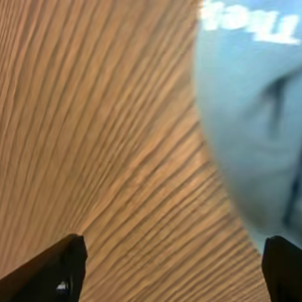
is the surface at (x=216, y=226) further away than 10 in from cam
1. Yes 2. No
2

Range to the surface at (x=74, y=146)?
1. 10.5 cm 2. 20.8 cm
2

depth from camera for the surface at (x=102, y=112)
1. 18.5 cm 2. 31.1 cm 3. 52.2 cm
1

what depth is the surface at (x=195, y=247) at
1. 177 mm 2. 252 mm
1

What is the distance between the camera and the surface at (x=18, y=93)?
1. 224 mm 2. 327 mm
1

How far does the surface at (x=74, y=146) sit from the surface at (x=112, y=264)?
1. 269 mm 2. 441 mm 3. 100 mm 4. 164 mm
3

